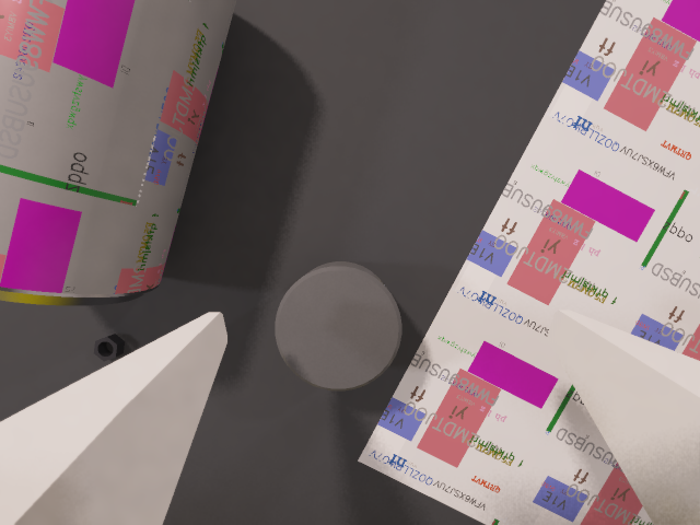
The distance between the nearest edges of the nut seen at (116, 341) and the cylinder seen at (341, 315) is 7.4 cm.
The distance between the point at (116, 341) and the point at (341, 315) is 10.3 cm.
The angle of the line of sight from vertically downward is 4°.
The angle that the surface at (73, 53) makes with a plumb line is 56°.
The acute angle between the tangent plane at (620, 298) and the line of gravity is 90°.
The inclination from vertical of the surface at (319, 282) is 90°.
